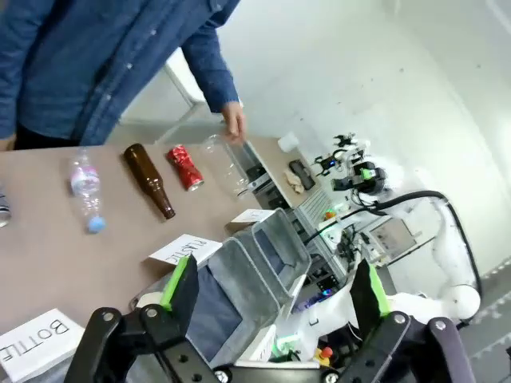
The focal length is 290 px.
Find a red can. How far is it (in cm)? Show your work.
Location: (178, 155)
Edges: (173, 149), (197, 187)
Apparent span = sqrt((197 - 173)**2 + (187 - 149)**2) = 45 px
Physical span ~ 12.8 cm
Depth = focal length * physical span / apparent span = 290 * 12.8 / 45 = 82.5 cm
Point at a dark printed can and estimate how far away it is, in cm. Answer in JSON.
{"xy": [4, 207], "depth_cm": 31.4}
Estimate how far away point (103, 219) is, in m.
0.511
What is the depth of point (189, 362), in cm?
7.5
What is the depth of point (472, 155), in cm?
271.1
